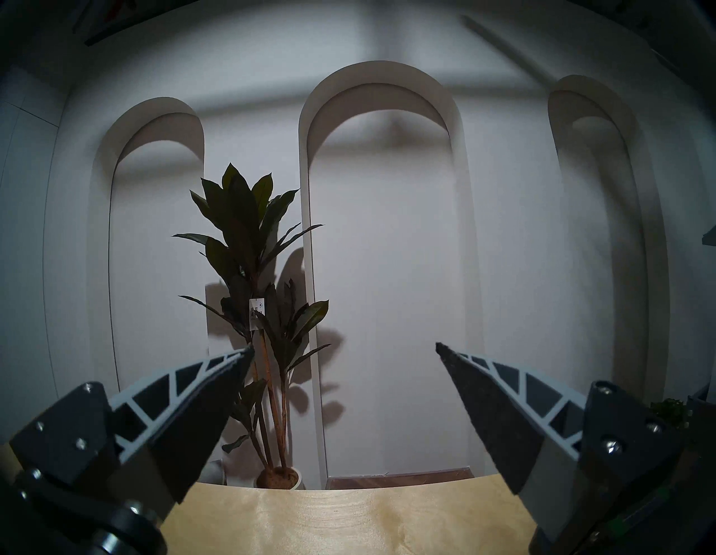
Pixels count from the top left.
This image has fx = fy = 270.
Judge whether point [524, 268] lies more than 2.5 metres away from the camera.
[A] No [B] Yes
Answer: A
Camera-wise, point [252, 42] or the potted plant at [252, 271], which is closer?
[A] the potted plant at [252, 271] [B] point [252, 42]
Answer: A
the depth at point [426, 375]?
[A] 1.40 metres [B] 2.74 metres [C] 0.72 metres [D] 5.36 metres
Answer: A
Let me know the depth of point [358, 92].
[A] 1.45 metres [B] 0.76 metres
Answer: A
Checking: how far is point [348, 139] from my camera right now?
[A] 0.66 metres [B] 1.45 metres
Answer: B
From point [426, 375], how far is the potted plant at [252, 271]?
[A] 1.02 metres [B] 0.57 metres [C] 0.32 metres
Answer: A
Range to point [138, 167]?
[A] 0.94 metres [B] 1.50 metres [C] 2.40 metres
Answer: B
